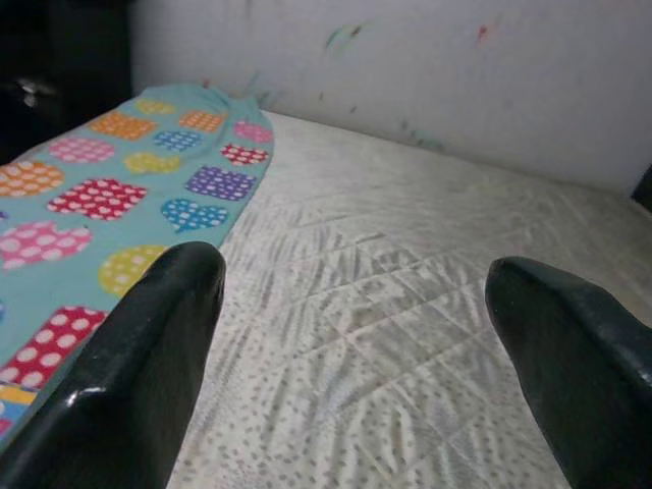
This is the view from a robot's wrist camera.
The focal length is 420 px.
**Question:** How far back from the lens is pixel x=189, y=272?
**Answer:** 8.2 cm

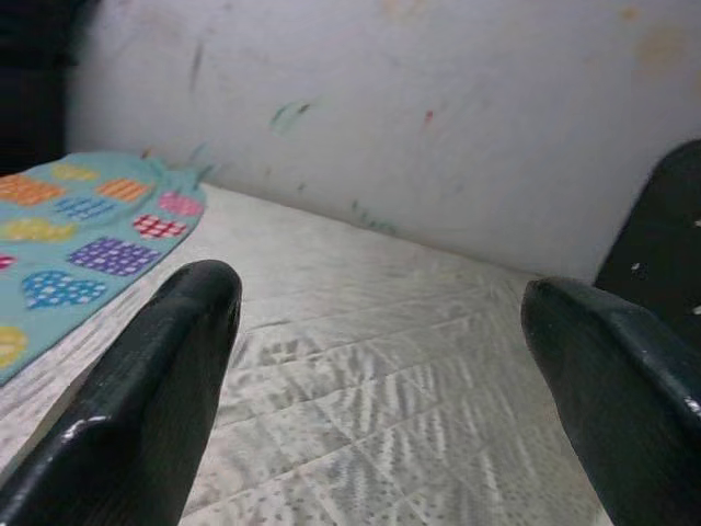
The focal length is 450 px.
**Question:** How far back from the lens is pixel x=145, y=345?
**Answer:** 6.6 cm

